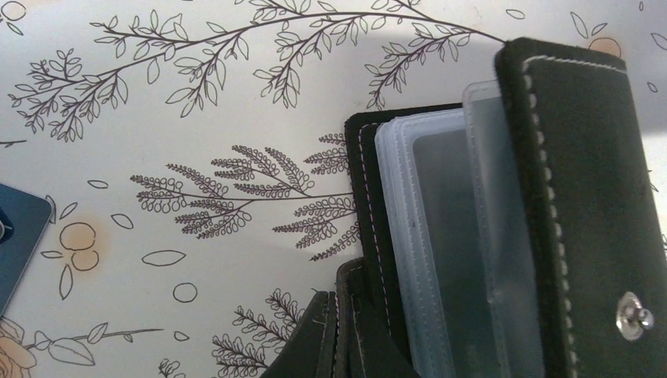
[request] how far is the black VIP credit card at column 23, row 208 off the gripper centerline, left or right? Roughly is fine.
[reply] left 85 mm
[request] wrist view, how much up or down to line the jaws with the black VIP credit card at column 23, row 208? Roughly is fine.
[reply] up 29 mm
[request] Along the approach axis only, how far from the fingertips to the black VIP credit card at column 23, row 208? Roughly is fine.
[reply] approx. 6 mm
